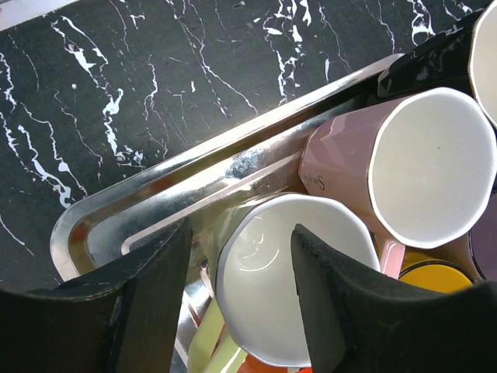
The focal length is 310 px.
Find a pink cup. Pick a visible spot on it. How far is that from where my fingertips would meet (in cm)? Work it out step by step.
Where the fingertips would meet: pixel (239, 227), depth ≈ 14.9 cm
Pink cup: pixel (409, 162), depth ≈ 16.4 cm
Forward = object depth − fingertip depth = 16.4 − 14.9 = 1.5 cm
Right of the fingertips ≈ 9.2 cm
Down from the fingertips ≈ -3.3 cm
Straight-line distance = √(forward² + right² + down²) = √(1.5² + 9.2² + (-3.3)²) = 9.9 cm
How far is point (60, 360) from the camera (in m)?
0.050
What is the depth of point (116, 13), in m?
0.225
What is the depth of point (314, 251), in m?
0.100
